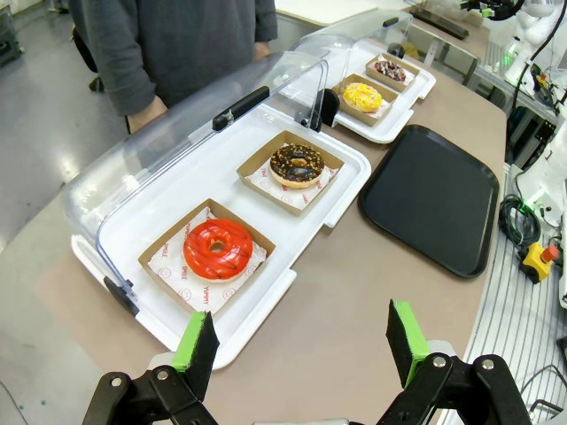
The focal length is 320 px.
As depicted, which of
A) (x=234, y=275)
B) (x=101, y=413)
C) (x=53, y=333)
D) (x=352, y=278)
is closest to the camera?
(x=101, y=413)

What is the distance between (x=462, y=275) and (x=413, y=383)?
0.48 metres

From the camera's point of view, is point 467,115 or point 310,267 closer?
point 310,267

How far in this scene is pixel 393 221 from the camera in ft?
1.77

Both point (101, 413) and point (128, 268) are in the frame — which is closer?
point (101, 413)

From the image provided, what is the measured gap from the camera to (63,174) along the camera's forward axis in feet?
5.02

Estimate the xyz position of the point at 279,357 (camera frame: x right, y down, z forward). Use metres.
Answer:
(-0.005, 0.181, 0.388)

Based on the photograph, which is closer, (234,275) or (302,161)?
(234,275)

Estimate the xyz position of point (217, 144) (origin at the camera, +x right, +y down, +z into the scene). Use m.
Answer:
(-0.123, -0.136, 0.583)

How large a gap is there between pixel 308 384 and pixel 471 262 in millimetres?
364

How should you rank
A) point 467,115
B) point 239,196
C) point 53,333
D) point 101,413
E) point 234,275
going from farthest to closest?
point 53,333 → point 467,115 → point 239,196 → point 234,275 → point 101,413

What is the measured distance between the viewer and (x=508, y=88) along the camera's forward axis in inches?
43.33

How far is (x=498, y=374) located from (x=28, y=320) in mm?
1500

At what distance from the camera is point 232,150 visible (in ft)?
1.89

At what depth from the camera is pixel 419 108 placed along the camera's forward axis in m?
0.77

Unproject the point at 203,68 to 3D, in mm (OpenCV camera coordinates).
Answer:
(-170, -316, 618)

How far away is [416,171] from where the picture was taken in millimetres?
620

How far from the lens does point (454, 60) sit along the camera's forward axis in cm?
181.6

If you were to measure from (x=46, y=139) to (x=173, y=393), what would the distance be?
89.55 inches

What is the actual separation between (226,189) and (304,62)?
24.0 cm

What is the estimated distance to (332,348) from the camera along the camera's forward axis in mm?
402

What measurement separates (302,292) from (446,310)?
0.24 m

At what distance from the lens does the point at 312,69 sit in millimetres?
452
